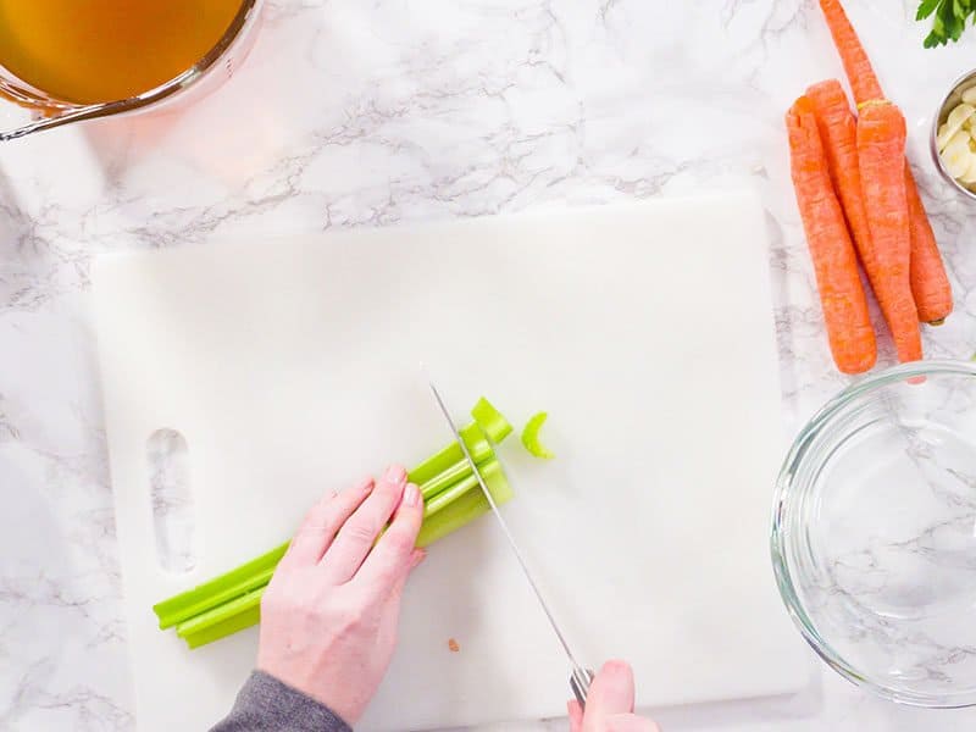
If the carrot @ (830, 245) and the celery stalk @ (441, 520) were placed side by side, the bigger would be the celery stalk.
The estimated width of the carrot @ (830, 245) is 1.0 in.
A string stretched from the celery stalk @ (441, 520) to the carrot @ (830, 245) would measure 11.9 in.
